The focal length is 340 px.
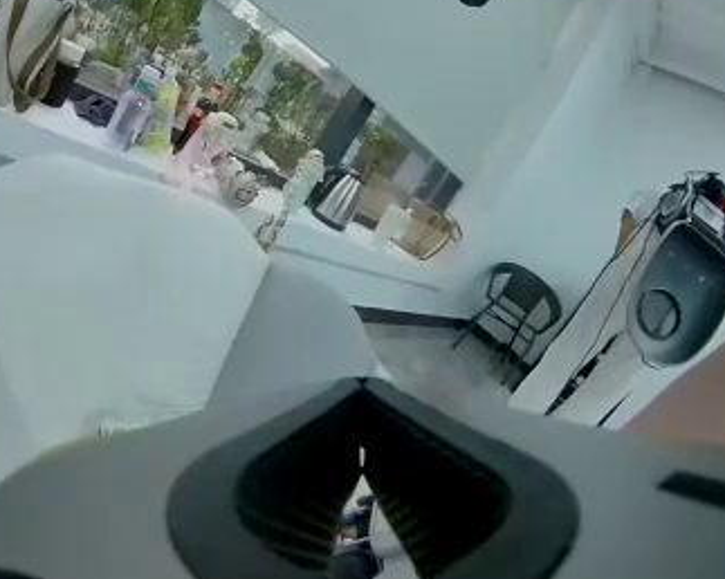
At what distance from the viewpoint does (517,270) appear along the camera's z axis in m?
2.31

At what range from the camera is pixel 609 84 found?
1.81 metres

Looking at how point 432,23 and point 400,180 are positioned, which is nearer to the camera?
point 432,23

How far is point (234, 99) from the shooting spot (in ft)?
3.28

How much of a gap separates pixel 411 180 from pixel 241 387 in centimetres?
142.5

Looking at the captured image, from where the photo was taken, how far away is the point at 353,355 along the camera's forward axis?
0.62 m

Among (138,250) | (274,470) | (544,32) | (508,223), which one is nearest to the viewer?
(274,470)

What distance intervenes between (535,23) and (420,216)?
1.25 m

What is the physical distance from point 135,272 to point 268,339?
9.07 inches

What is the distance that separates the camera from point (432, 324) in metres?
2.25

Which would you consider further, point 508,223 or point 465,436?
point 508,223

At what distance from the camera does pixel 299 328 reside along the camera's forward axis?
58.7 centimetres

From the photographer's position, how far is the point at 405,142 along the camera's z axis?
1483 millimetres

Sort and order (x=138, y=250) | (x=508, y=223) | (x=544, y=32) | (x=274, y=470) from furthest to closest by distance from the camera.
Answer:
1. (x=508, y=223)
2. (x=544, y=32)
3. (x=138, y=250)
4. (x=274, y=470)

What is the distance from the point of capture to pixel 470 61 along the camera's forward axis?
4.135ft

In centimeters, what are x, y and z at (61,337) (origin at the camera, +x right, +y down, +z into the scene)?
(-38.7, 8.1, 36.3)

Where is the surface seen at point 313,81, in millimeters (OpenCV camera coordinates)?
(-189, -768, 1098)

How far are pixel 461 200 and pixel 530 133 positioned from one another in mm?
561

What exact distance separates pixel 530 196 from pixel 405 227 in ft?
3.25

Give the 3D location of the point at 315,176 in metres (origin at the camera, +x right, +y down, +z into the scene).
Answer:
(-0.155, -0.364, 1.043)

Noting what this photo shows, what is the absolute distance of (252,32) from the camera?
0.87 metres

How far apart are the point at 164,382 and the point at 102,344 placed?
0.341ft
